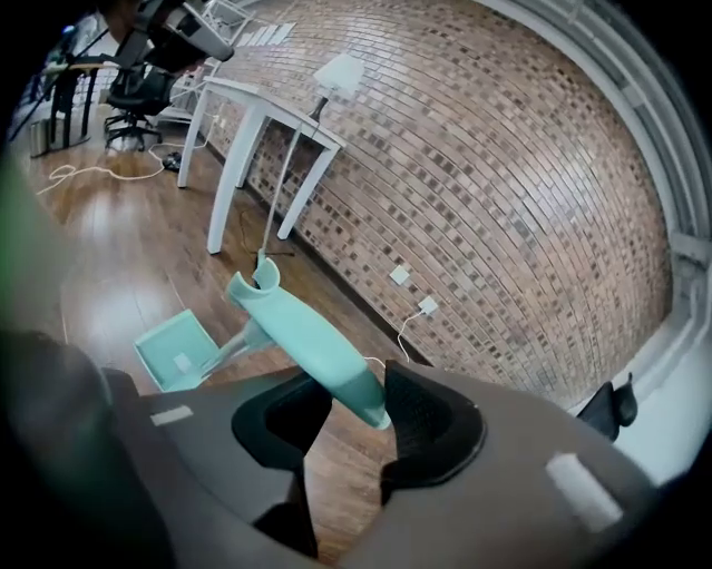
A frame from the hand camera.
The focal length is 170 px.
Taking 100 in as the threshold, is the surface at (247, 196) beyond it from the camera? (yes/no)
no

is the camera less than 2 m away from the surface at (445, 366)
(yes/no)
yes

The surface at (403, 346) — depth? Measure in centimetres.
The depth is 117.3 cm.

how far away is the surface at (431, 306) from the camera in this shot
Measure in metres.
The surface at (431, 306) sits about 0.997 m away.

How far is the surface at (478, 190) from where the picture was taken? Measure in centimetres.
I'd estimate 68.6 cm.

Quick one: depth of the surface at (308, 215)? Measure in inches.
The depth is 43.5 in.

